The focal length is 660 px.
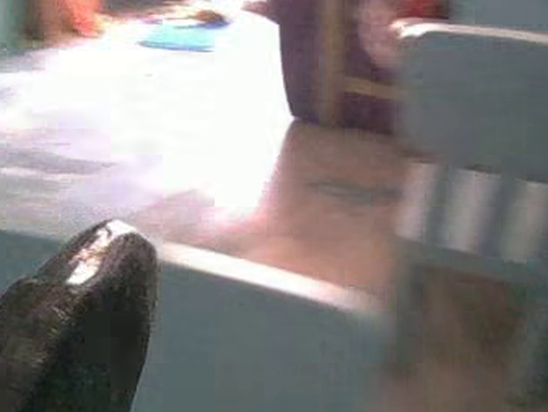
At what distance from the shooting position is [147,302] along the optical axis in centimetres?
10.0

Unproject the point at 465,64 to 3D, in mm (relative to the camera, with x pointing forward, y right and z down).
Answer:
(867, 256, -189)

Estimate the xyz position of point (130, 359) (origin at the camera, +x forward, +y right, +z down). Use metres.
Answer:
(0.092, -0.020, 0.021)

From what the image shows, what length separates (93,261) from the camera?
8.4 cm

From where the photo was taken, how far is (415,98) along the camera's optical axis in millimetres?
915

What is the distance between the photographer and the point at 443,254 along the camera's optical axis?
105.9 centimetres

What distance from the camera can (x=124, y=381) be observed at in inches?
3.54

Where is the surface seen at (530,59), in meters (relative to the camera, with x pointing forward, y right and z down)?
(0.839, 0.334, -0.190)

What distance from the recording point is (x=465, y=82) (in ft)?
2.88

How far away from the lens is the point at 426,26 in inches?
34.38

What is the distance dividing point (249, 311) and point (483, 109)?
0.60m

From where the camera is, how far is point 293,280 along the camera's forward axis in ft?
1.38

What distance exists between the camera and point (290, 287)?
410 mm
